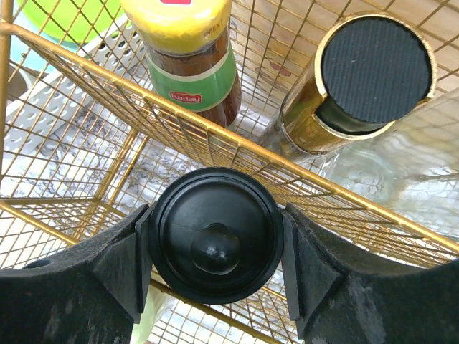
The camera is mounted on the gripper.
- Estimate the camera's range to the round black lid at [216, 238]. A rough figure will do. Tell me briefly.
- Roughly 4 inches from the viewpoint.
